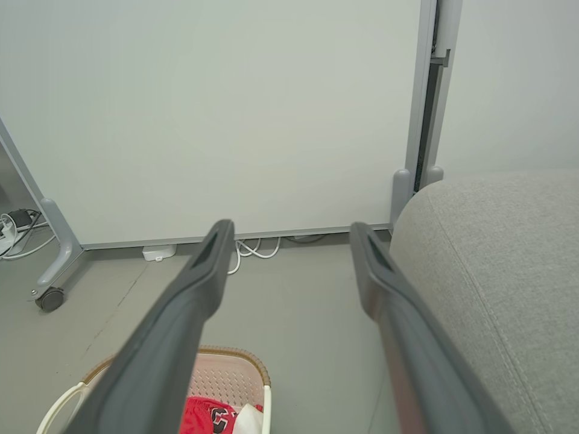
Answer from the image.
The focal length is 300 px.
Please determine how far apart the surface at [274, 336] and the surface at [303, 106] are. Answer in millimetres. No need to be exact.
503 millimetres
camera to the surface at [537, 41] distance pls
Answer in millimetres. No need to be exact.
539 millimetres
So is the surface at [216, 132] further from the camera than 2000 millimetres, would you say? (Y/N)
N
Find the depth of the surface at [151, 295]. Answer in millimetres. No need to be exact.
775 millimetres
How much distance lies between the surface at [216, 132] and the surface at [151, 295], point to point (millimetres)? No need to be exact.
455 millimetres
